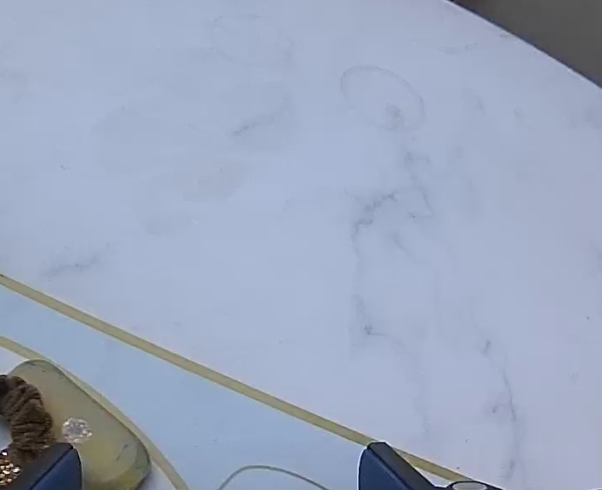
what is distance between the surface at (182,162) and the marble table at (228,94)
approx. 1.9 inches
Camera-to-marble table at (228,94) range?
approx. 11.3 inches
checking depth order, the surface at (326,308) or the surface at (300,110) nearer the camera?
the surface at (326,308)
